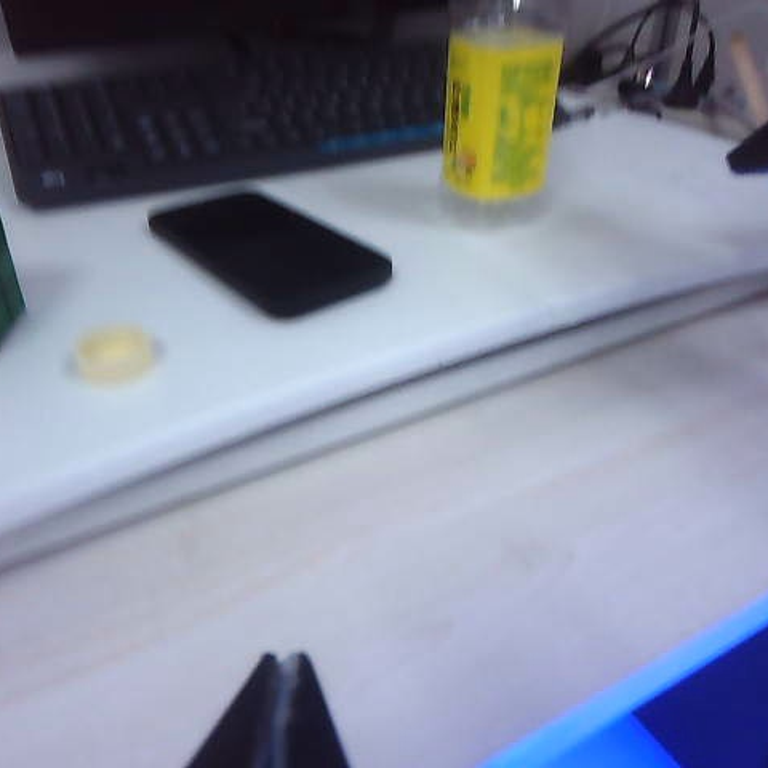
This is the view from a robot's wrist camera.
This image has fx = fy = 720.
Am I supposed to move up or down in my camera frame to point at the stick located at [760, 111]? Tell me briefly. Go up.
Am I supposed to move up or down in my camera frame to point at the bottle located at [504, 40]? Tell me briefly. Go up.
How should I move, left or right, to get my gripper in line with the bottle located at [504, 40]? Tell me briefly. Hmm, right.
How far forward must the end effector still travel before its fingertips draw level with the bottle located at [504, 40]? Tell me briefly. About 36.9 centimeters along the axis.
How far should the end effector advance along its axis to be level with the stick located at [760, 111]? Tell me briefly. Something like 31.1 centimeters.
